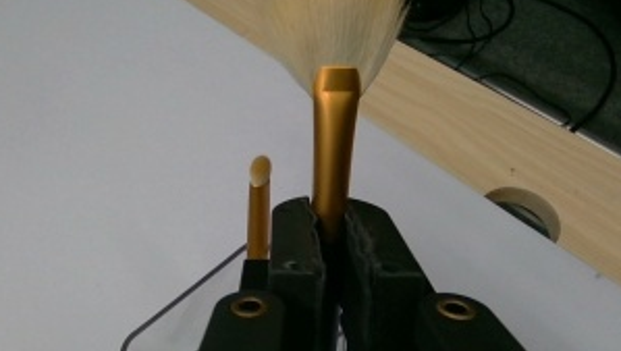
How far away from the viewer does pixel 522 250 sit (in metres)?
0.258

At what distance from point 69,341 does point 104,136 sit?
156 mm

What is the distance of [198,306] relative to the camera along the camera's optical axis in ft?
0.504

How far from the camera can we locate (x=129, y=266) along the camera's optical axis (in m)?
0.267

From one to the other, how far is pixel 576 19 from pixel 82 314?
162.2 cm

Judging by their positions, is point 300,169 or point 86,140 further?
point 86,140

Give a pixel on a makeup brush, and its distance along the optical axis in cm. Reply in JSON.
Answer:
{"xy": [335, 109], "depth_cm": 8.8}

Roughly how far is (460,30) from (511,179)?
1.292m

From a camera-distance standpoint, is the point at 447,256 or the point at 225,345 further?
the point at 447,256

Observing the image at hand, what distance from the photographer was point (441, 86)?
1.210 ft

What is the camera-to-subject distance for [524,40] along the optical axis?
1.421 metres

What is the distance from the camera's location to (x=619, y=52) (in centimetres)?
135.3

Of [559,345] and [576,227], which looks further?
[576,227]

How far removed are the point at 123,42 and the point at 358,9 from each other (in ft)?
1.197

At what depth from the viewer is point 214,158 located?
0.310 metres

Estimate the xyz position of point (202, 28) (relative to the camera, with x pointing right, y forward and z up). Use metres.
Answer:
(-0.096, 0.399, 0.129)

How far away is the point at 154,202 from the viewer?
294 mm

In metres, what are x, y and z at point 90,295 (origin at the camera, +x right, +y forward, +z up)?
(-0.132, 0.258, -0.072)
